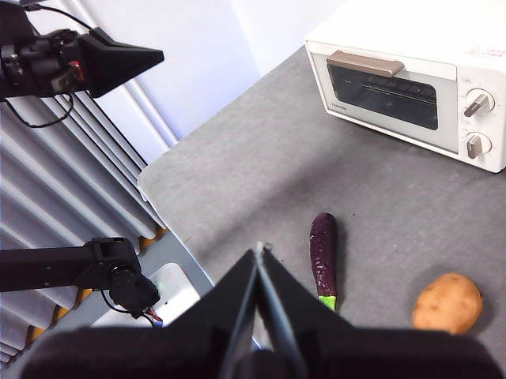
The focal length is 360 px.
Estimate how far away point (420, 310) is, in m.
0.421
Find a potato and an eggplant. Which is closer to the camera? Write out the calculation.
Potato: pixel (448, 304), depth ≈ 40.8 cm
Eggplant: pixel (324, 228), depth ≈ 56.4 cm
Depths: 40.8 < 56.4
Closer to the camera: potato
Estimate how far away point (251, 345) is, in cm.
12.3
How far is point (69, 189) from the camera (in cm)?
152.8
